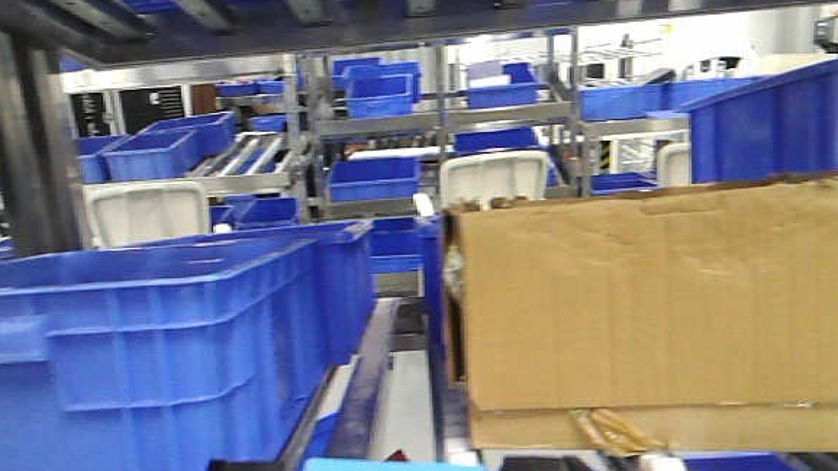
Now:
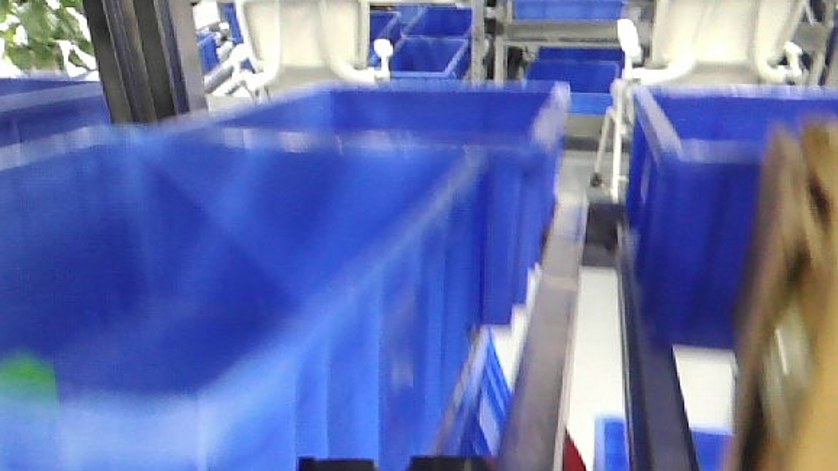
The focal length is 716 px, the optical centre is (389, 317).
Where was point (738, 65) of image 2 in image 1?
hidden
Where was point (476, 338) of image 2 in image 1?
[328, 372]
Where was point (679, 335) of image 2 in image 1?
hidden
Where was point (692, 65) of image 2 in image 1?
hidden
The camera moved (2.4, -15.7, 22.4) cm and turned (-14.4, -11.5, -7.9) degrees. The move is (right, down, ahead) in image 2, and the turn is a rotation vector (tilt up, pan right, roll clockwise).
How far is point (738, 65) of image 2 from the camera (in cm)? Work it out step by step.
In image 1: hidden, so can't triangulate
Depth by eye ≈ 189.8 cm
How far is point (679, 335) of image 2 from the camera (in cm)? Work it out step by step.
In image 1: hidden, so can't triangulate
Depth by eye ≈ 58.9 cm
